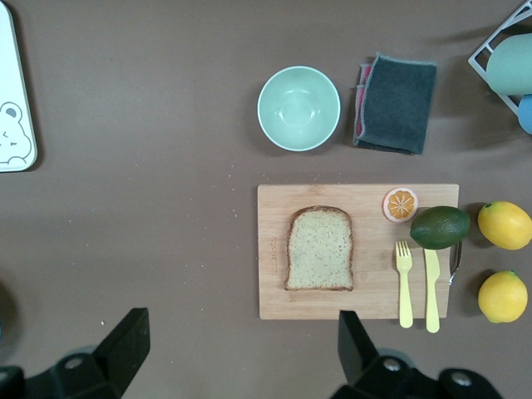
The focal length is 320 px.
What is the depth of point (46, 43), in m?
0.510
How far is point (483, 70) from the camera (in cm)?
49.6
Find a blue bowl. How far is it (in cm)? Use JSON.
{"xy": [298, 110], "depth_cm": 50.5}
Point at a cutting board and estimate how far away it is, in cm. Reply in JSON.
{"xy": [374, 297], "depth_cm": 55.8}
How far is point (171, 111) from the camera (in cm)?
52.4
